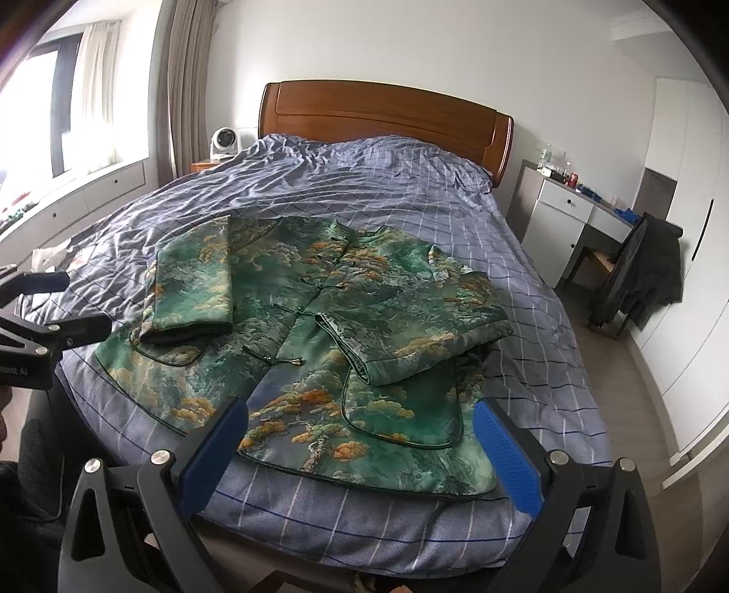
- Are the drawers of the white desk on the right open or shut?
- The drawers of the white desk are shut.
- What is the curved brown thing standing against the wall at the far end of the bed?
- It is a wooden headboard.
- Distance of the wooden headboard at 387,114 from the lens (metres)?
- 1.502 metres
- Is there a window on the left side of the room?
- Yes, there is.
